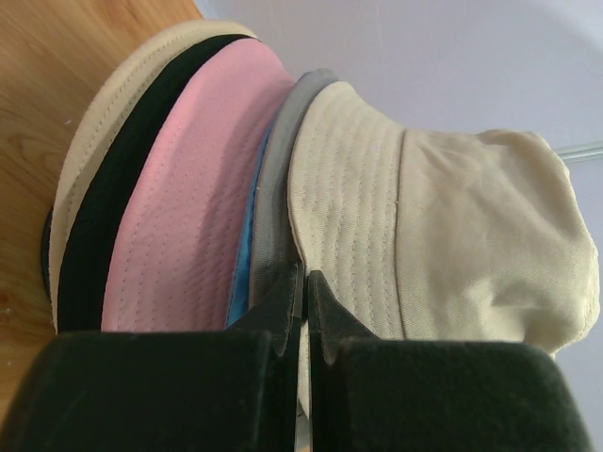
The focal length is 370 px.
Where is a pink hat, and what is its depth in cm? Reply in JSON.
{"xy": [176, 242], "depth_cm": 13.4}
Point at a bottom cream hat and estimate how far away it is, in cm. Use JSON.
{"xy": [443, 235], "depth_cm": 15.8}
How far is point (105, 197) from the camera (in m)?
0.132
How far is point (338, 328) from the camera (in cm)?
8.5
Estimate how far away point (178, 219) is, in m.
0.135
